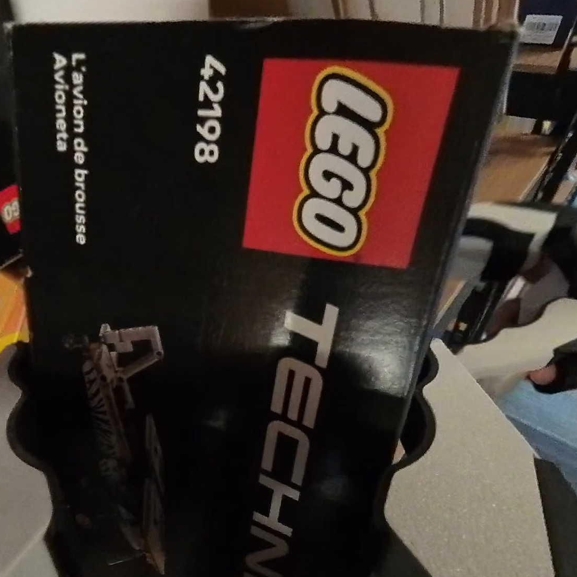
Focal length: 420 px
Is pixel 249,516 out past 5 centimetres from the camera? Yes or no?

Yes

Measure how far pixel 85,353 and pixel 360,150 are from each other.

~7.1 centimetres

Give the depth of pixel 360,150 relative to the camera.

Somewhere near 8.0 centimetres.

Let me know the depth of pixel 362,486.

It's about 8.7 centimetres away.

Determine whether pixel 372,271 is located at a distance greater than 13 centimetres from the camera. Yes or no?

No

